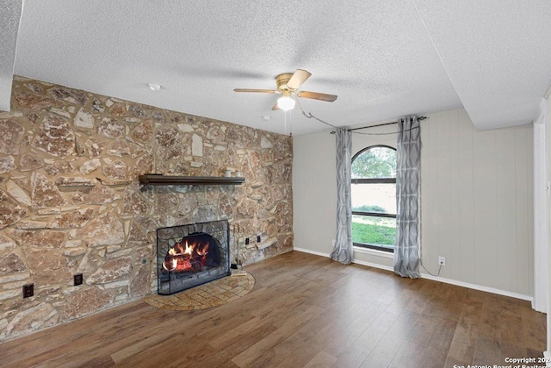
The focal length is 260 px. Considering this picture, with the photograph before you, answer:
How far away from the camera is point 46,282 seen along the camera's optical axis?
103 inches

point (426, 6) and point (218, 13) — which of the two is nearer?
point (426, 6)

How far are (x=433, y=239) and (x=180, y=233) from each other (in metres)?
3.73

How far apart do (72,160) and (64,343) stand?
1792mm

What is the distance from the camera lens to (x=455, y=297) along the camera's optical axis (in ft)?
10.8

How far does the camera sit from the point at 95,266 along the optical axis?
9.59ft

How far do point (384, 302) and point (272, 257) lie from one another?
2.39 meters

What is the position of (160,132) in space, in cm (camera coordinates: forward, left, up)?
(355, 157, 70)

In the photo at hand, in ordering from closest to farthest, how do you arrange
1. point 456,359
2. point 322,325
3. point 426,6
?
point 426,6 → point 456,359 → point 322,325

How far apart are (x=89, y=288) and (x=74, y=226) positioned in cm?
72

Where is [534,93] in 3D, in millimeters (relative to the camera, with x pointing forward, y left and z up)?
(2206, -2194, 768)

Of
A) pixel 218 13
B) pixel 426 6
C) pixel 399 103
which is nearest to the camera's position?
pixel 426 6

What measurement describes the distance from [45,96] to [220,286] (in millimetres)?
3009

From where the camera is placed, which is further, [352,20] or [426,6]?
[352,20]

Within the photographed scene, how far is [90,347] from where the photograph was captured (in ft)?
7.62

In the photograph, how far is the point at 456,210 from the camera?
372 cm

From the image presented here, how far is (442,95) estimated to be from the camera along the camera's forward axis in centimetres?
307

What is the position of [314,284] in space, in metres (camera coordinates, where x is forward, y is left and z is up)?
(3.74, -0.57, -1.45)

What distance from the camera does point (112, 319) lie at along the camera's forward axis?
280 centimetres

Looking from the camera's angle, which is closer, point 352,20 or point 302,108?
point 352,20

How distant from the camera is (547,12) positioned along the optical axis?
1.20 m

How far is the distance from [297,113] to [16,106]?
3.18 m

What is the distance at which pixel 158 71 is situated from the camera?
95.6 inches
